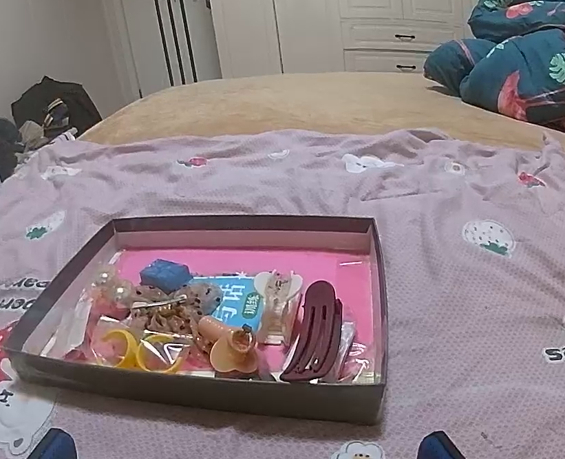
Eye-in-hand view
(1) The spot at pixel <548, 351> is it farther from camera than the spot at pixel <78, 110>?
Solution: no
(2) Compute the depth of the shallow dark box at pixel <196, 394> in camera coordinates. Write numbers in words.
Solution: two hundred sixty-two millimetres
(3) Estimate the distance between the camera and the blue block at pixel <165, 274>. Write numbers in words.
Solution: three hundred eighty-two millimetres
